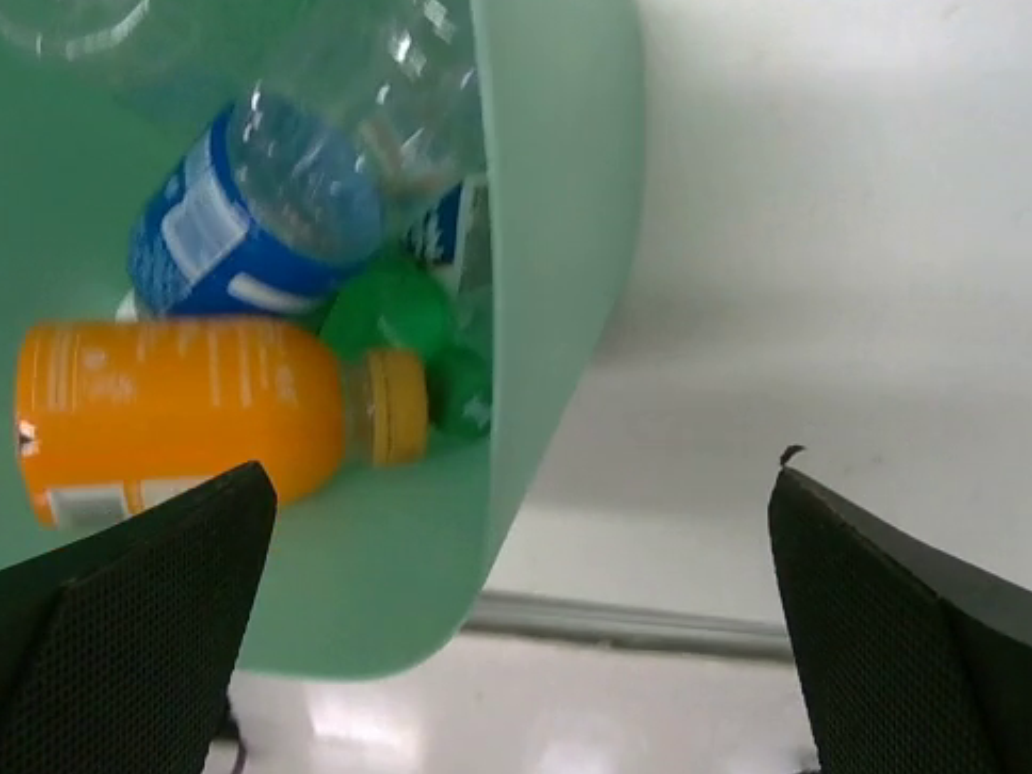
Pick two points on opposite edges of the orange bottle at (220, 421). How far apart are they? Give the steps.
True size ≈ 12.0 cm
Edge pixels: (16, 426), (427, 417)
Size in the image = √((427 − 16)² + (426 − 417)²) = 411 px
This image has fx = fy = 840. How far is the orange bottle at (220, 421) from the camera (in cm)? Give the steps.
Distance from the camera = focal length × true size / size in the image = 840 × 12.0 / 411 = 24.5 cm
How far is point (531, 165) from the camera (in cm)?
17.4
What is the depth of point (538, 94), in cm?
18.0
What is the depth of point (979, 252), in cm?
36.9
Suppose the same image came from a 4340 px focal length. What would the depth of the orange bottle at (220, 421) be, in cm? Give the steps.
Distance from the camera = focal length × true size / size in the image = 4340 × 12.0 / 411 = 126.7 cm
